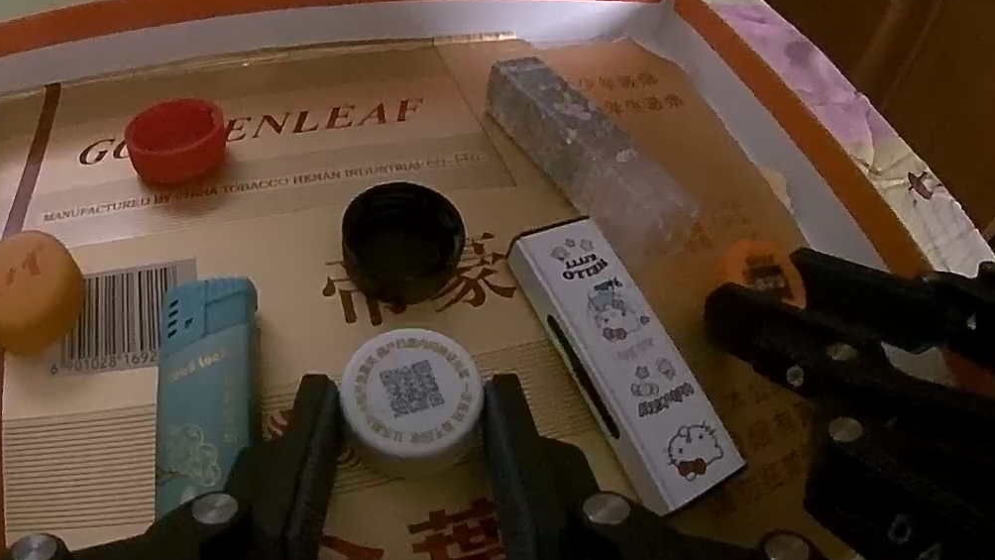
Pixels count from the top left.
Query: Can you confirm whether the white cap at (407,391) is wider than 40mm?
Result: no
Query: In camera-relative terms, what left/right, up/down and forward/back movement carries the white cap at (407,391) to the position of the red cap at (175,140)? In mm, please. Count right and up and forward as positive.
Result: (-69, 59, 51)
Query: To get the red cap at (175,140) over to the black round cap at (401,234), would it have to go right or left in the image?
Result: right
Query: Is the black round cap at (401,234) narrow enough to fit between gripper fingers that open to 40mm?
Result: yes
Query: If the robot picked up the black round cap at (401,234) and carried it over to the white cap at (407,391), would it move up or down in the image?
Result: down
